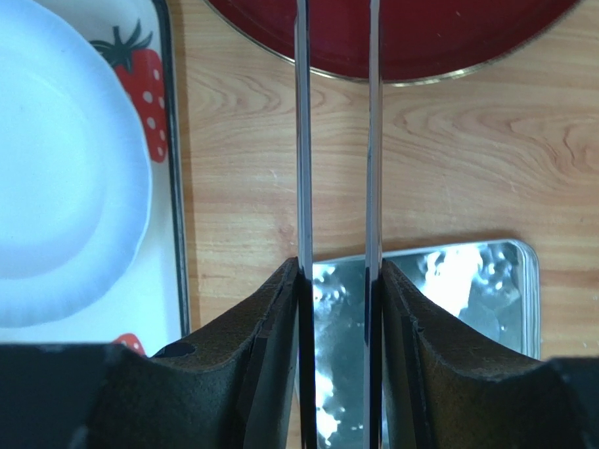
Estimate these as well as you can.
1. On a centred gripper, which side is a bumper pad against the red plate @ column 460, row 20 least needed, left or right?
(A) right
(B) left
B
2. Splitting the image down the middle, would the left piece hold more or less of the strawberry-patterned tray @ column 113, row 6 than the right piece?
(A) less
(B) more
B
3. Which way should the camera pan to bring the red plate @ column 460, row 20 to the middle of the frame: left or right?
(A) left
(B) right
B
4. If I push the smooth white plate @ column 34, row 177 from its right side, will it move away from the centre or toward the centre of the photo?
(A) away from the centre
(B) toward the centre
A
